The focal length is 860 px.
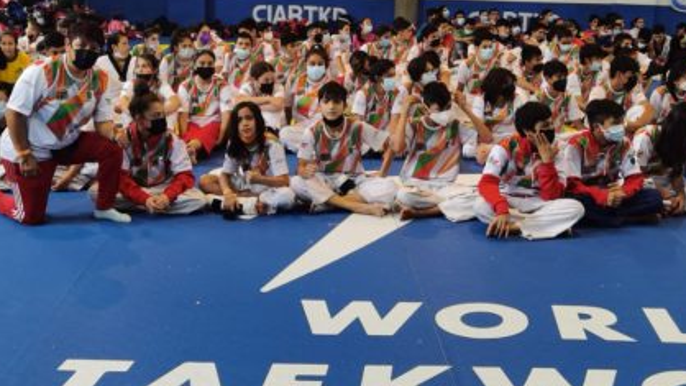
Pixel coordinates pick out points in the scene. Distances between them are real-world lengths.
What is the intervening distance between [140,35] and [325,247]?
11683mm

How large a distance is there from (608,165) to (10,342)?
12.5 ft

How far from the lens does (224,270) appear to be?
4.63 meters

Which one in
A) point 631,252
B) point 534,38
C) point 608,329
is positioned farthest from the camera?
point 534,38

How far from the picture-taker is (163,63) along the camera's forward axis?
8383 mm

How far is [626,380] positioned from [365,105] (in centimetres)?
402

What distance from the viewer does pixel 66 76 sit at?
522 cm

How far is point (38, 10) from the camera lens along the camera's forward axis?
1446 centimetres

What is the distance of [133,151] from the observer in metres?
5.82

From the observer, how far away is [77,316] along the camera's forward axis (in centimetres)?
393

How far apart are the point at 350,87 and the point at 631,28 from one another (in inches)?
394

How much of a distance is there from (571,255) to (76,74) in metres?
3.18

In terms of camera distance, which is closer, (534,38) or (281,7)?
(534,38)

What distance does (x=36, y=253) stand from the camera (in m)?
4.80

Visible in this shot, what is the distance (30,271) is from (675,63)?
19.1 ft

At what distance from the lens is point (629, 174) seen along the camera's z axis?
5.60 meters

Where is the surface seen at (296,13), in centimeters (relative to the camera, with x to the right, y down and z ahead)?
(-97, -370, 1769)

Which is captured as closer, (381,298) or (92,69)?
(381,298)

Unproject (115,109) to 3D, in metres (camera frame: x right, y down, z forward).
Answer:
(-2.00, -0.74, 7.51)

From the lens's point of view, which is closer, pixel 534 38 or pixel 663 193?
pixel 663 193

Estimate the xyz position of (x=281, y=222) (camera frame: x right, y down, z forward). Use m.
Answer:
(-0.40, 0.19, 5.57)

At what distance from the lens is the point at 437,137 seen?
19.5 feet

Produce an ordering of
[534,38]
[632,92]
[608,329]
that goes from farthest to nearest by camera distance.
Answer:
[534,38] > [632,92] > [608,329]
